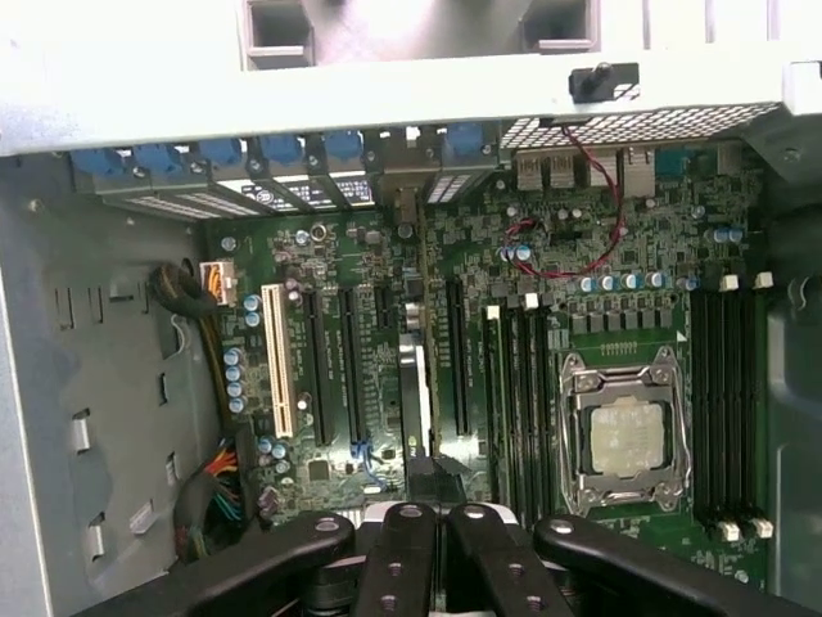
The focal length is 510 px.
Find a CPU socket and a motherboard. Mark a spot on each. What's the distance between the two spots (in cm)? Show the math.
CPU socket: pixel (623, 437), depth ~ 29.5 cm
Motherboard: pixel (555, 334), depth ~ 29.5 cm
Gap across the image ~ 7.3 cm
Depth gap = 29.5 - 29.5 = 0.0 cm
Total distance = sqrt(gap across the image**2 + depth gap**2) = sqrt(7.3**2 + 0.0**2) = 7.3 cm
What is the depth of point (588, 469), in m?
0.300
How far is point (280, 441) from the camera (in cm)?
29.4
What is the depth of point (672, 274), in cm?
29.4
